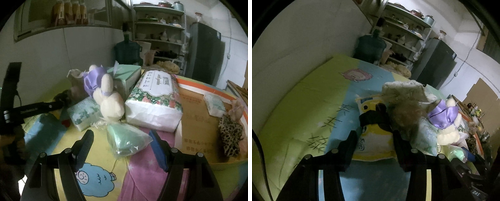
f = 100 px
- What distance separates the shaggy grey-brown plush near x=404, y=111 from the white-and-yellow printed soft pack near x=376, y=144 (cm)? No need to be exact.
- 6 cm
- closer to camera: pixel x=394, y=96 or the white-and-yellow printed soft pack near x=376, y=144?
- the white-and-yellow printed soft pack near x=376, y=144
- Find the distance between pixel x=378, y=162 and pixel x=369, y=92. (in cm) No need to be exact.
- 15 cm
- Tell me the distance from the viewpoint to the shaggy grey-brown plush near x=404, y=111. (in cm) No need to be exact.
- 13 cm
- closer one? pixel x=405, y=104 / pixel x=306, y=148
- pixel x=306, y=148
- Which is closer: pixel x=369, y=92, pixel x=378, y=162?
- pixel x=378, y=162
